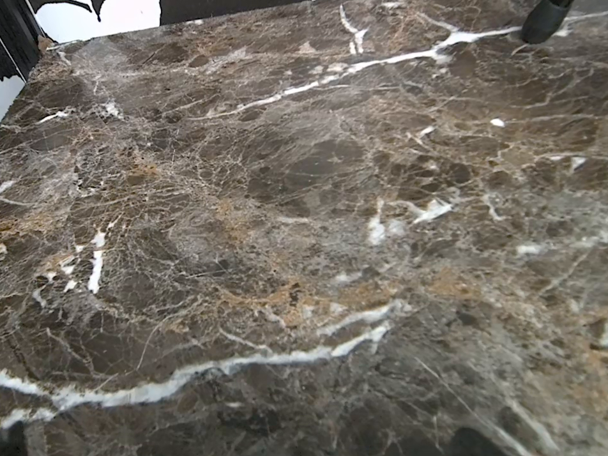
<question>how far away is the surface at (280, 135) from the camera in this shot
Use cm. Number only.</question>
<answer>27.3</answer>
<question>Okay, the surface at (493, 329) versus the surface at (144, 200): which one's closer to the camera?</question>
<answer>surface at (493, 329)</answer>
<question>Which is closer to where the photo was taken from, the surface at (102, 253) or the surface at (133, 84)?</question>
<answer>surface at (102, 253)</answer>
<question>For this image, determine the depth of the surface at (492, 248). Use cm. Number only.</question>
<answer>21.4</answer>
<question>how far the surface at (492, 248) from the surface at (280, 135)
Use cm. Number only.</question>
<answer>13.2</answer>
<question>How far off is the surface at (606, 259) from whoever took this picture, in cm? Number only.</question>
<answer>20.7</answer>
